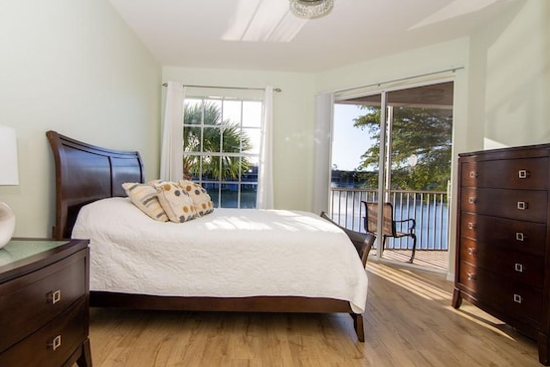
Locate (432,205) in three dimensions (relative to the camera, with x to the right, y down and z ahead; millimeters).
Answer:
(2104, 294, 4154)

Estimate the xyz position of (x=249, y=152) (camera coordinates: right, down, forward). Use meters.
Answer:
(-0.37, -0.43, 4.22)

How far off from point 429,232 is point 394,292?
185 cm

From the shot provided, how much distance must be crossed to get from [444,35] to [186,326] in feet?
11.5

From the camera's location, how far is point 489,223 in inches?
85.6

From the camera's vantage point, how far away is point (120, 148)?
2.90 metres

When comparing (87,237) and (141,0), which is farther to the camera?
(141,0)

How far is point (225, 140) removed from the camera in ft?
13.7

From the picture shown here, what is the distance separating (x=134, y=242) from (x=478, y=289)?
95.0 inches

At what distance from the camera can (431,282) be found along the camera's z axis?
3.14 m

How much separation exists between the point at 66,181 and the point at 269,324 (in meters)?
1.63

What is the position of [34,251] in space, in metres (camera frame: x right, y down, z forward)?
(-1.02, 0.29, 1.25)

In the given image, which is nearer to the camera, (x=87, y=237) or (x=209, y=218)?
(x=87, y=237)

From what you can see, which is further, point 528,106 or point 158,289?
point 528,106

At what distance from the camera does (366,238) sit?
82.5 inches

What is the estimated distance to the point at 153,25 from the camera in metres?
2.89

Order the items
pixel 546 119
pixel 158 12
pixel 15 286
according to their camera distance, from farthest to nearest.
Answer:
pixel 158 12 → pixel 546 119 → pixel 15 286

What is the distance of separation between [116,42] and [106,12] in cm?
25

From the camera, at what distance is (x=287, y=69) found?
4061 millimetres

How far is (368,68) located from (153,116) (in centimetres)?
277

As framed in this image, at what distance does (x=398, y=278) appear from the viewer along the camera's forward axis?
10.6 ft

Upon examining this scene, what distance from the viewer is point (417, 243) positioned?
428 centimetres

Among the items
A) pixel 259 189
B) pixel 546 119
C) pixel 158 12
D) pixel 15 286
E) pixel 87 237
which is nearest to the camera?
pixel 15 286
